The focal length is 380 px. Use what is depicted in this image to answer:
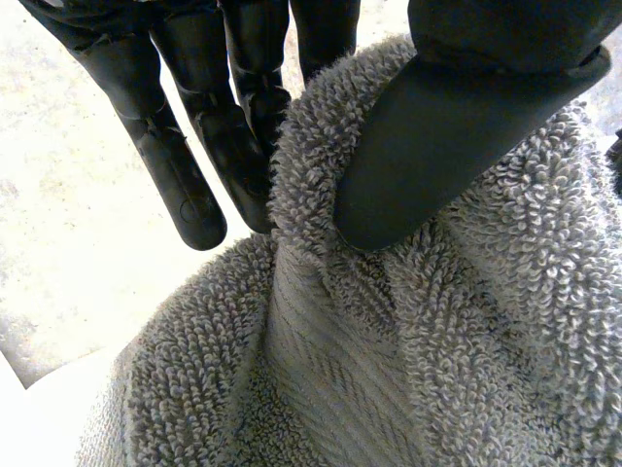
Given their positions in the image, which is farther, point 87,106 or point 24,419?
point 87,106

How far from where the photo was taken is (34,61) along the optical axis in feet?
1.751

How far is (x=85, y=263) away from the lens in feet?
1.962

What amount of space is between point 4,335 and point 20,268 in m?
0.109

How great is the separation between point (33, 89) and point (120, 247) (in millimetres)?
254

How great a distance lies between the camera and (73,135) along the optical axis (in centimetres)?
56.3

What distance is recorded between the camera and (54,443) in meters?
0.410

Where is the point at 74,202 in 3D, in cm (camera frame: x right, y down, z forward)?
(-36.3, -5.2, 57.9)

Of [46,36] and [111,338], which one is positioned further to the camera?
[111,338]

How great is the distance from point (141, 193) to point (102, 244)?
102 millimetres

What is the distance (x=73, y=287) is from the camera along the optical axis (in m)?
0.599

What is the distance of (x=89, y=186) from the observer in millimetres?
581

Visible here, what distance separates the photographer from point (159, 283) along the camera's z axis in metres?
0.638

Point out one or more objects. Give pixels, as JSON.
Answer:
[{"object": "towel", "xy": [436, 341]}]

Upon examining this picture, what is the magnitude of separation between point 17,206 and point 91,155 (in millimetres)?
130

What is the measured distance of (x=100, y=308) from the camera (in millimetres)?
617

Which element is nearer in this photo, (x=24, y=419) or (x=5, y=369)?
(x=24, y=419)

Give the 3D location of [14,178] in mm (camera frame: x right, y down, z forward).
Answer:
(-434, -85, 551)
